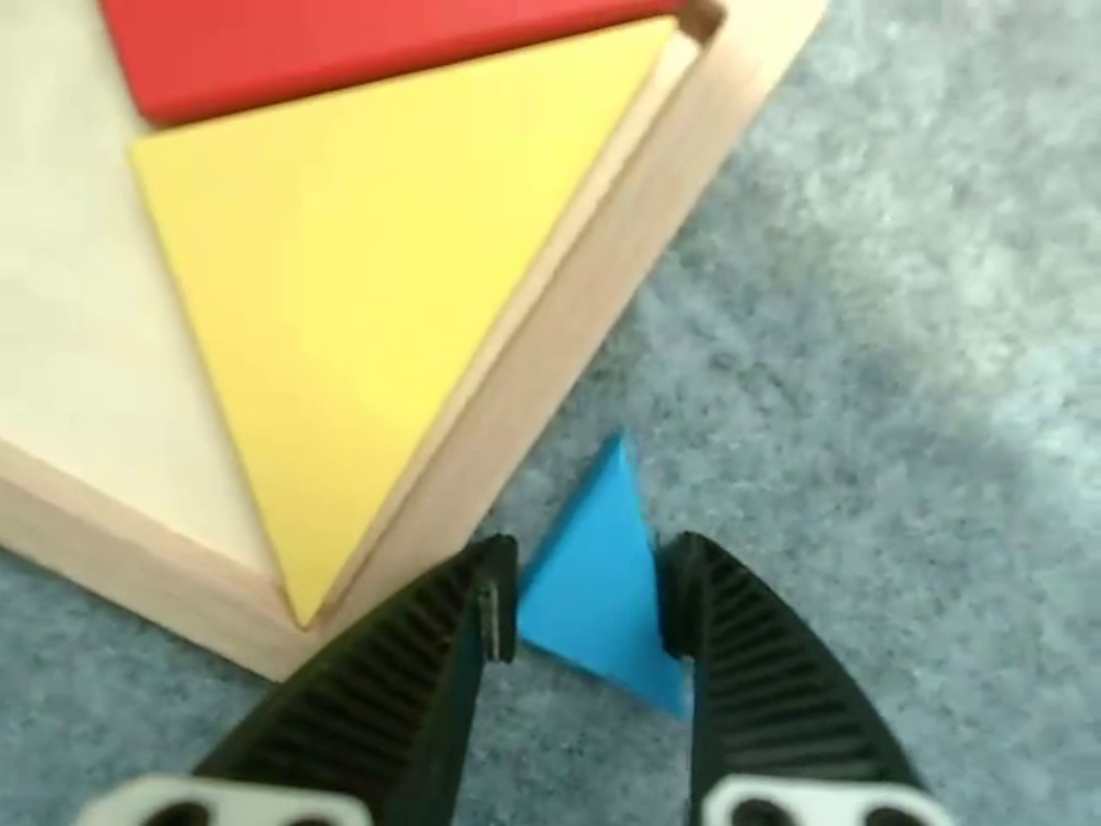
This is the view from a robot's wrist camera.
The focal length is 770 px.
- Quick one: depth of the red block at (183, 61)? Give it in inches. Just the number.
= 3.6
